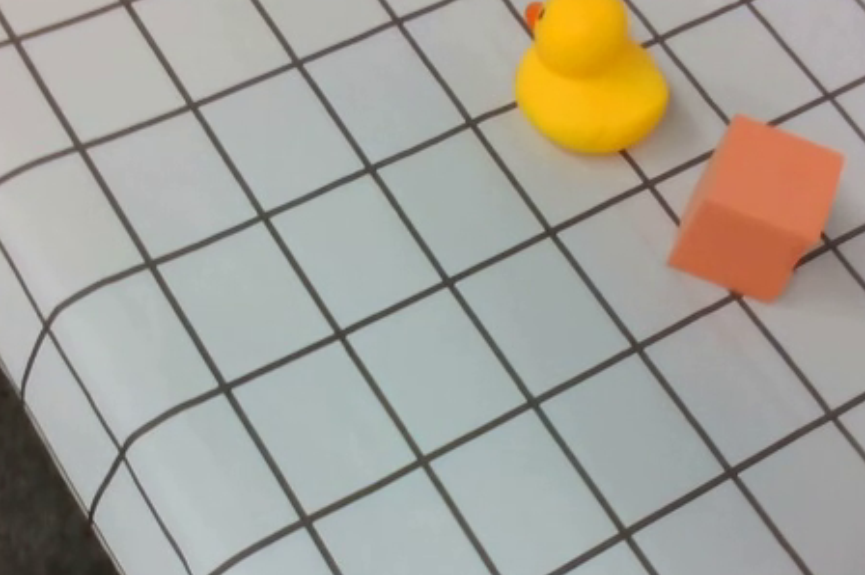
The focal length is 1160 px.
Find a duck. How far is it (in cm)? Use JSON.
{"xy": [589, 72], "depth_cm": 37.8}
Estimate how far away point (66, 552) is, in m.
0.956
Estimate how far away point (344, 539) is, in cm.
34.1
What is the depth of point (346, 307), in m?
0.369
